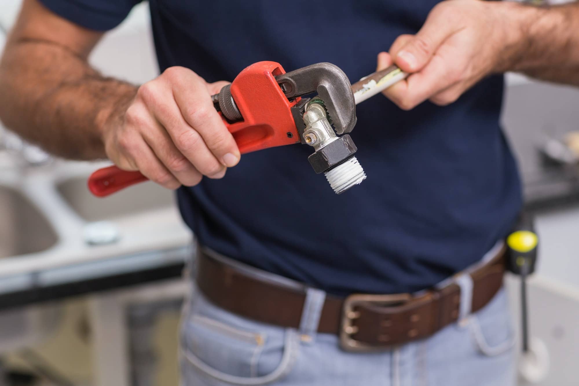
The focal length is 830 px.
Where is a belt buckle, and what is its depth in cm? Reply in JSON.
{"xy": [356, 314], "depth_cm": 78.5}
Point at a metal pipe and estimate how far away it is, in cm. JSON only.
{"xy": [376, 83], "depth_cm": 63.6}
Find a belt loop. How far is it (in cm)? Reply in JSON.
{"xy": [311, 314], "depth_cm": 77.8}
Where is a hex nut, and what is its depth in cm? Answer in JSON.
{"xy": [332, 154], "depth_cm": 58.9}
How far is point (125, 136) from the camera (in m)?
0.630
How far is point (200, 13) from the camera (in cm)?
72.1
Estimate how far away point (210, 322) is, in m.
0.813
